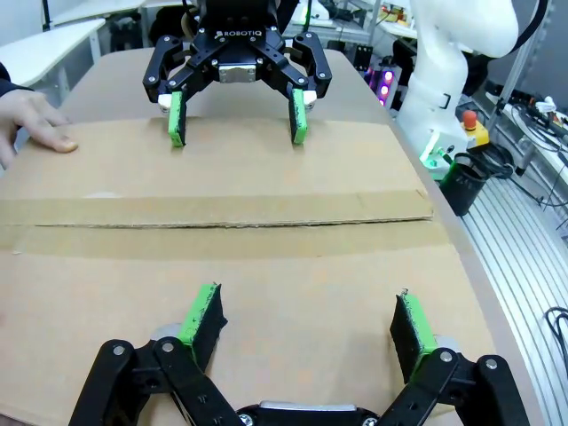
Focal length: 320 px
**From the viewpoint of this shot, is the point at [345, 177] under 16cm away? True or false?**
False.

**Please tell me the depth of the point at [229, 318] as seen from the camera.**
15.0cm.

**Please estimate how far the point at [461, 131] lies from the point at [420, 363].**
68.6cm.

**distance from camera to the point at [414, 145]?**
63.0cm.

**please estimate depth for the point at [420, 363]**
9.7cm.

**Guess how far the point at [461, 131] is from the lens.**
63.4cm.

**Quick one: depth of the point at [299, 25]?**
139.2cm.

